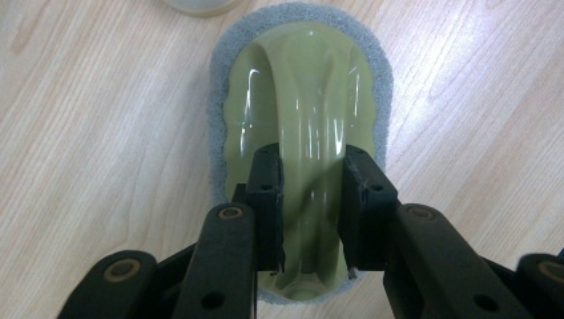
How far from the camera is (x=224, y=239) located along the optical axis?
2.51 inches

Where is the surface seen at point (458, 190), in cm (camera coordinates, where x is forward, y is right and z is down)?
(17.6, 10.8, 1.9)

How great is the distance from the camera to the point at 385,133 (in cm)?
14.1

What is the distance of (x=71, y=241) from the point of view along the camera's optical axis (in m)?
0.187

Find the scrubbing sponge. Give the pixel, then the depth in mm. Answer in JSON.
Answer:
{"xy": [299, 100], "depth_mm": 93}

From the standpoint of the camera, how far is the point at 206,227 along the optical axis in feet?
0.222

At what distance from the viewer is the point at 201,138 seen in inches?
6.95

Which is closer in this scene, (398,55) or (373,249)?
(373,249)

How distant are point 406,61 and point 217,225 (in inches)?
5.93

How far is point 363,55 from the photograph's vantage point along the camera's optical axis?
11.4 centimetres

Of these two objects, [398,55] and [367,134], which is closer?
[367,134]

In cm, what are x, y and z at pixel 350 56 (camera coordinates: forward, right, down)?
(10.8, 2.6, -3.9)

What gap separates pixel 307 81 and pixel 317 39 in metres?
0.016

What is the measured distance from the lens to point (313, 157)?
9.3 cm

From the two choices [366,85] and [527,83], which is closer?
[366,85]

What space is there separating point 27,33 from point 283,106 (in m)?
0.179

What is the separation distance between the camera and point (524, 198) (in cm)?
17.6

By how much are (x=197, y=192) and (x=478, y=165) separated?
0.173 meters
